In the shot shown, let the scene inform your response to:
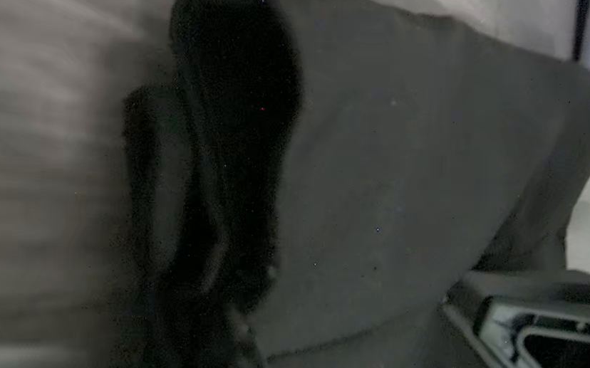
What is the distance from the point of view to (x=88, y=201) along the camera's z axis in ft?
0.271

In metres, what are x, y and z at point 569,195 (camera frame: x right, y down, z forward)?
(0.127, 0.001, 0.269)

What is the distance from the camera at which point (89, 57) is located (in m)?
0.078

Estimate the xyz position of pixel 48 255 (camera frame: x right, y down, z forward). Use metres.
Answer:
(-0.042, 0.012, 0.078)

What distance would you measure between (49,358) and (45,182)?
28 mm

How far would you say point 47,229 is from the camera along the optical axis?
0.252 ft

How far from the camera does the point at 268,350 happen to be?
13.1 cm

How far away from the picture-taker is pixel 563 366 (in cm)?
22.5

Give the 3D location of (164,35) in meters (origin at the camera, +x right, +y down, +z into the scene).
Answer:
(-0.026, -0.028, 0.092)

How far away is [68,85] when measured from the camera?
75 mm

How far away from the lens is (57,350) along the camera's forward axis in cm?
8.2

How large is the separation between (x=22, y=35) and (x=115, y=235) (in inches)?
1.53

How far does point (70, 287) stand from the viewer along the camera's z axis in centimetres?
8.2

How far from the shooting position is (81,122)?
79 mm
